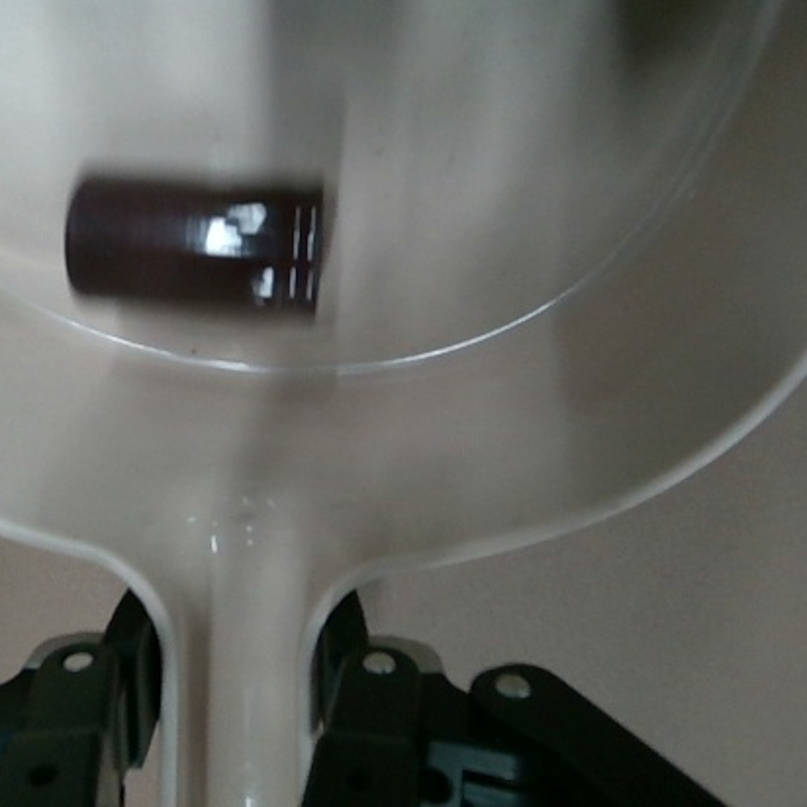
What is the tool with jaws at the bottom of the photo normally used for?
It is normally used for gripping and holding objects.
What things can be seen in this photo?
A dark, shiny cylinder-like object, a pale, rounded dish or scoop with a handle, black gripper jaws and a plain greyish-brown surface are in view.
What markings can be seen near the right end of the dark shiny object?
There are thin, light lines running across it near its right end.
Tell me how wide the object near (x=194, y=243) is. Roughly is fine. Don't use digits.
three centimetres
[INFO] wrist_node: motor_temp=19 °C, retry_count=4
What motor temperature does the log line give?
The log line gives a motor temperature of 19 °C.
